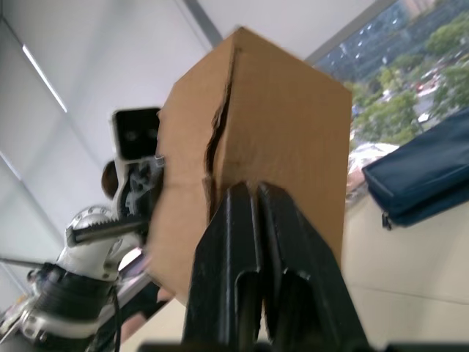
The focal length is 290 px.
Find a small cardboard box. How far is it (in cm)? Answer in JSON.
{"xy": [251, 115], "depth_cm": 11.0}
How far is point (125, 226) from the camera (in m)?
0.186
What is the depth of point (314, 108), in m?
0.130
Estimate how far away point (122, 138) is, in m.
0.218
